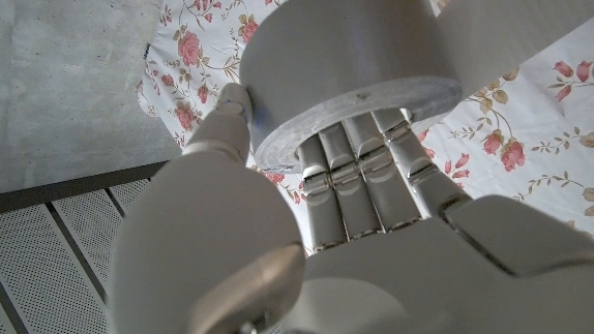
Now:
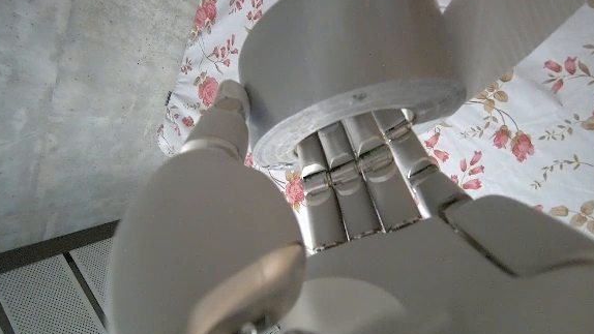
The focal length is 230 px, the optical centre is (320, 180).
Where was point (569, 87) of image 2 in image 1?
[576, 96]
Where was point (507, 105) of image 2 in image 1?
[505, 108]
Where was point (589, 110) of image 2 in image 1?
[592, 124]
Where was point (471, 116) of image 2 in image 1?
[465, 115]
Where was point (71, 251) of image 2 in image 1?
[54, 202]
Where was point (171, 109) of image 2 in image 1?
[149, 63]
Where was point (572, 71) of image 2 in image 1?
[584, 78]
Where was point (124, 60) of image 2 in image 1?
[95, 1]
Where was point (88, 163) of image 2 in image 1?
[64, 114]
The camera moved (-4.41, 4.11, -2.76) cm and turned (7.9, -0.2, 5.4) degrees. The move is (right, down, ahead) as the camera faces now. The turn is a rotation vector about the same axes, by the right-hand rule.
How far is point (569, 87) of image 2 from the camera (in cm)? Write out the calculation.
Match in image 1: (576, 96)
Lens distortion: small, but non-square pixels can throw off triangulation
Estimated depth: about 38.8 cm
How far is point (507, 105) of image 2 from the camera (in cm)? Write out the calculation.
Match in image 1: (505, 108)
Lens distortion: small, but non-square pixels can throw off triangulation
Estimated depth: about 42.0 cm
